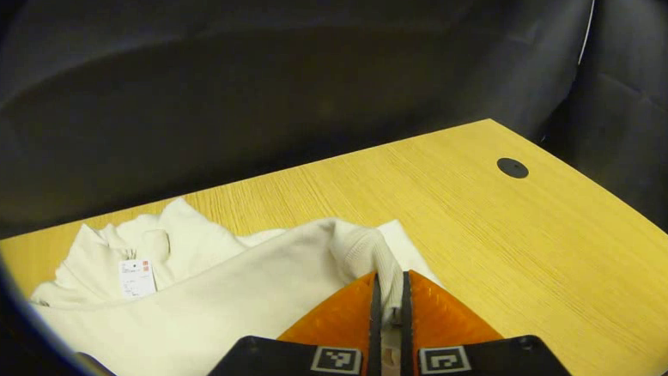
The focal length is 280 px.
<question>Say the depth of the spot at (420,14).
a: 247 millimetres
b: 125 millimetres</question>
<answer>a</answer>
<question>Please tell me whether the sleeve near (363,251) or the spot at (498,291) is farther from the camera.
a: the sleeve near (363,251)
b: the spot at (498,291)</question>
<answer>b</answer>
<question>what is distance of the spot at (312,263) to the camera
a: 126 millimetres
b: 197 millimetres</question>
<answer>b</answer>
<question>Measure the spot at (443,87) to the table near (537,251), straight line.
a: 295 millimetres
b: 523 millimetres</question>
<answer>a</answer>
